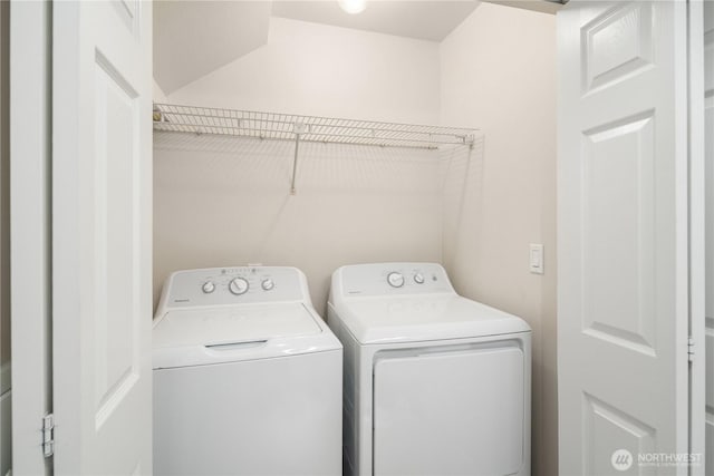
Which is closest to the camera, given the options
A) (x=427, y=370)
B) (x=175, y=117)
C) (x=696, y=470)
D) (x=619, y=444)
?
(x=696, y=470)

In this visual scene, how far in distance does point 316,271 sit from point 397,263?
1.63ft

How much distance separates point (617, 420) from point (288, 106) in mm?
2056

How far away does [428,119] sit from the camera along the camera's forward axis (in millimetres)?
2328

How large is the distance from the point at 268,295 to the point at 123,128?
1180 mm

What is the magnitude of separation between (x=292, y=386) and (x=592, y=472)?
1.00 meters

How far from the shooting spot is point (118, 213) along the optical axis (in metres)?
0.73

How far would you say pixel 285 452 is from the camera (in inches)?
48.2

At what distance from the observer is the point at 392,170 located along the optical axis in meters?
2.26

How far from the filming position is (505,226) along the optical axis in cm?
175

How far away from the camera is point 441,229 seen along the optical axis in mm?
2352

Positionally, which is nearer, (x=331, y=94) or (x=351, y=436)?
(x=351, y=436)

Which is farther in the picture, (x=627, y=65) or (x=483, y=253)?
(x=483, y=253)

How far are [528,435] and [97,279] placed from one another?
1.64 meters

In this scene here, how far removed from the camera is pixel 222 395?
1169mm

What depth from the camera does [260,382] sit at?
120 cm

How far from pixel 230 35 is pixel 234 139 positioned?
537 mm

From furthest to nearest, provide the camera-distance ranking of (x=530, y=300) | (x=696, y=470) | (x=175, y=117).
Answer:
1. (x=175, y=117)
2. (x=530, y=300)
3. (x=696, y=470)

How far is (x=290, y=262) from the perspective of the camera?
2094 millimetres

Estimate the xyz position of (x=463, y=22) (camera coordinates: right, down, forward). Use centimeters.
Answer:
(64, -129, 209)

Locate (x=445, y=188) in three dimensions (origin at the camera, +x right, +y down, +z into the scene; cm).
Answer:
(58, -32, 229)

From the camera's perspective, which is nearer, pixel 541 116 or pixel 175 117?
pixel 541 116

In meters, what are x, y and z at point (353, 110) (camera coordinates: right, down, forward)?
(-0.02, -0.80, 2.18)
